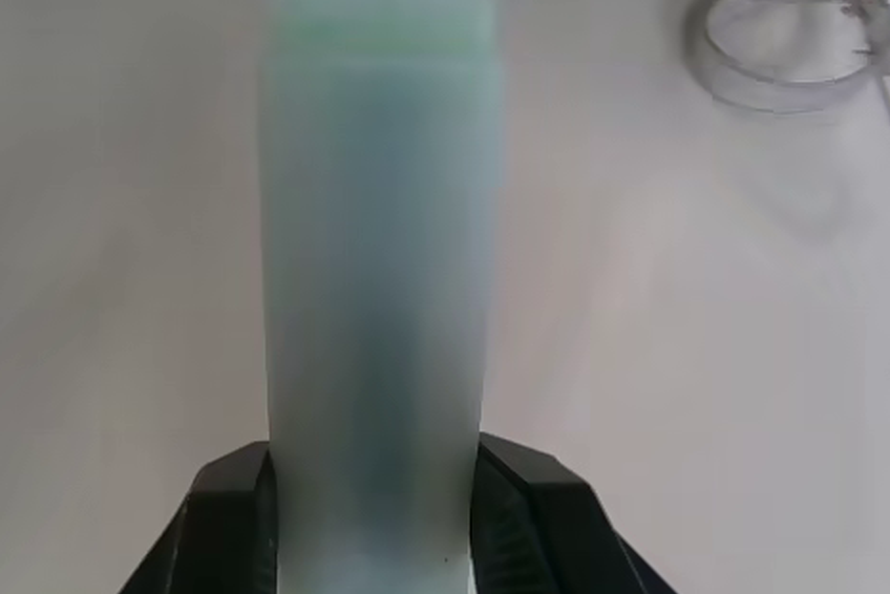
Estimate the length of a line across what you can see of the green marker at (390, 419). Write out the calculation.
Real size ≈ 2.4 cm
Edge pixels: (270, 416), (478, 422)
Apparent size = √((478 − 270)² + (422 − 416)²) = 208 px
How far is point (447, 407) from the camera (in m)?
0.09
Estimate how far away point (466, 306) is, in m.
0.09
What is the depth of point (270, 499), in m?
0.08
